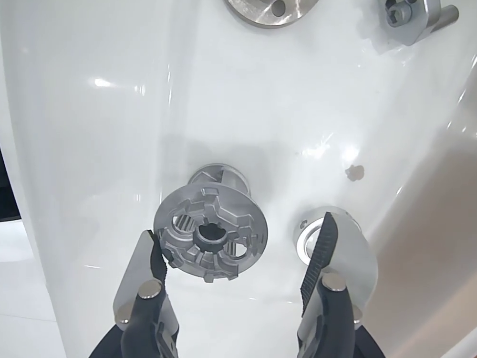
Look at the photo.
Does the slotted metal hub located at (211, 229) exceed the width that fits between gripper fingers opened to 5 inches?
No.
The slotted metal hub: which way does the grey bracket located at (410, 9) have to move to get there, right or left?
Left.
From the grey bracket, is the slotted metal hub down or up in the frame?
Down.
